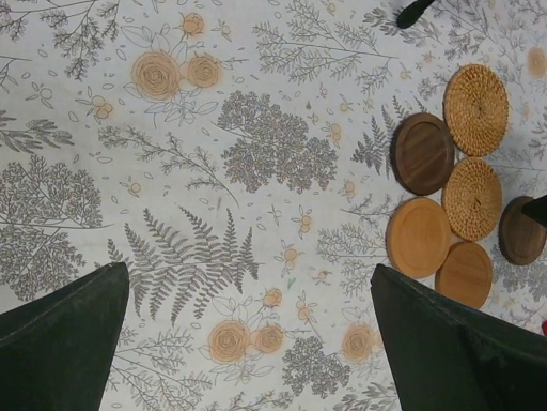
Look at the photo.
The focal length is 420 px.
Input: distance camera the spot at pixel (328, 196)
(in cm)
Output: 42.0
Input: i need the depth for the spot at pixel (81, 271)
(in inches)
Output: 12.5
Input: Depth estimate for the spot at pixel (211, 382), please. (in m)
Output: 0.367
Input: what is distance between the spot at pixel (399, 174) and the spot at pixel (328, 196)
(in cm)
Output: 8.9
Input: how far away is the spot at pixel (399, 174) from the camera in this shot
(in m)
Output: 0.454
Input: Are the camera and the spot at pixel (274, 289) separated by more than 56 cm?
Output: No.
